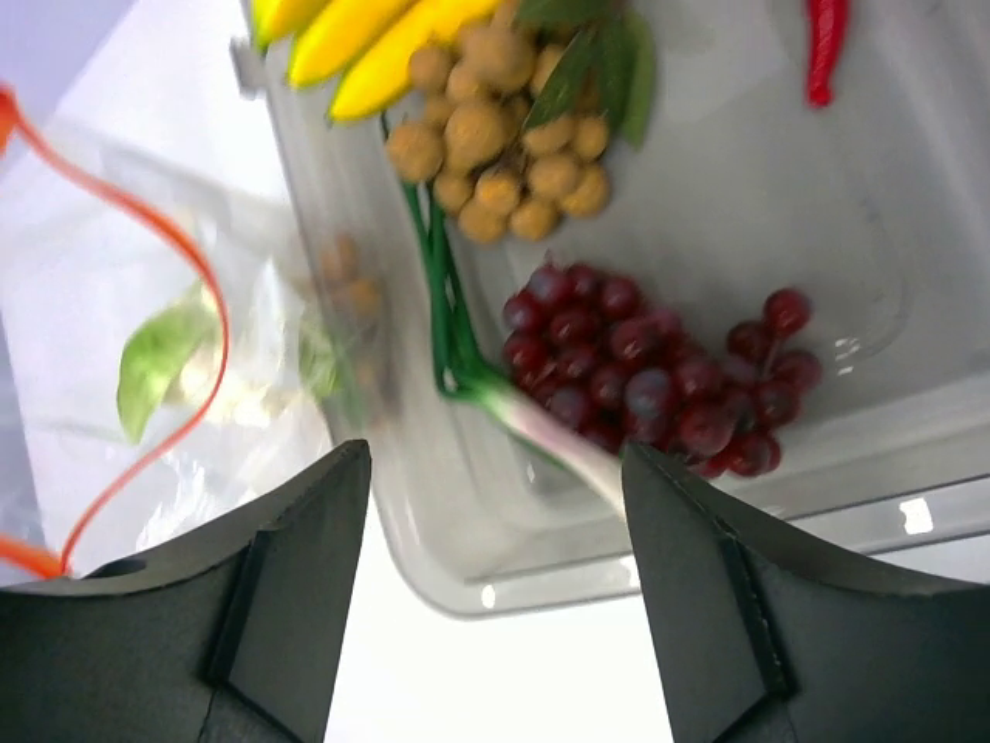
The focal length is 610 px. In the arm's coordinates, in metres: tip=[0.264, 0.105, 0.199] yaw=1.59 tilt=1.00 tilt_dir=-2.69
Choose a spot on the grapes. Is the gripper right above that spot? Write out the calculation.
Grapes: at (652, 372)
Going straight down, the gripper lands at: (650, 425)
Gap right in the picture: about 0.000 m
Gap up in the picture: about 0.021 m
Picture right, in the arm's axes = (cos(yaw), sin(yaw)) = (cos(1.59), sin(1.59)) = (-0.019, 1.000)
Picture up, in the arm's axes = (-sin(yaw), cos(yaw)) = (-1.000, -0.019)
Move = gap right * picture right + gap up * picture up = 0.000 * (-0.019, 1.000) + 0.021 * (-1.000, -0.019) = (-0.021, 0.000) m
Goal = tip + move = (0.264, 0.105) + (-0.021, 0.000) = (0.243, 0.105) m
Distance to move = sqrt((-0.021)^2 + 0.000^2) = 0.021 m
Lined up (within 0.02 m)? 0.021 >= 0.02, so no
